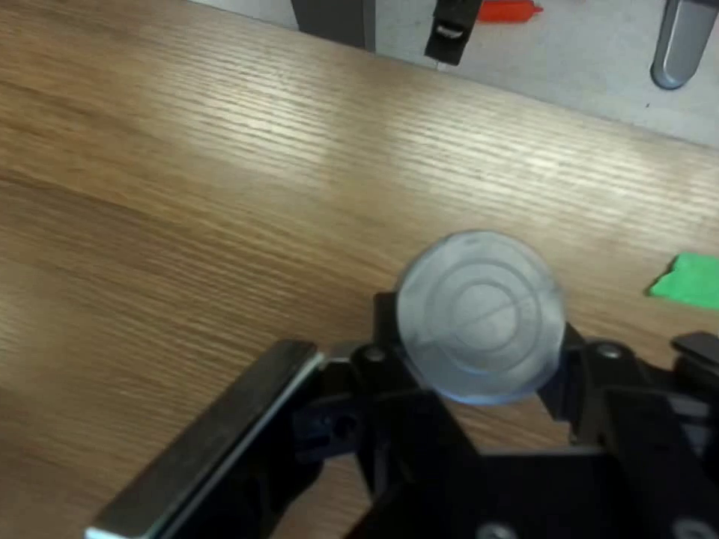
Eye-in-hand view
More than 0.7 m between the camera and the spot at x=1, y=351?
No

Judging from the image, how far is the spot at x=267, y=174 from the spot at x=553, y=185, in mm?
144 mm

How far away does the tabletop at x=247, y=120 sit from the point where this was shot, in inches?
11.1 in

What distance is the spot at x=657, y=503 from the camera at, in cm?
7.3 cm

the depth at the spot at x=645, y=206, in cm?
27.1 cm

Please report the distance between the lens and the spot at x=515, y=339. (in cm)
14.2 cm

